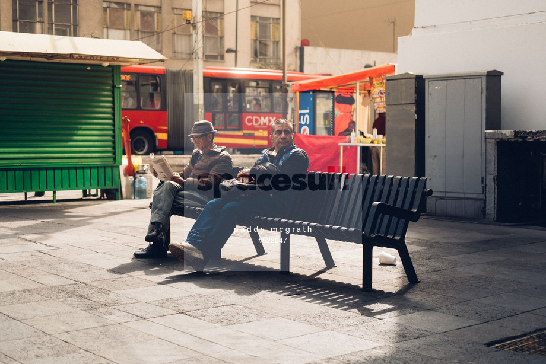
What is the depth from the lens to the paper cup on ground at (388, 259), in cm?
638.3
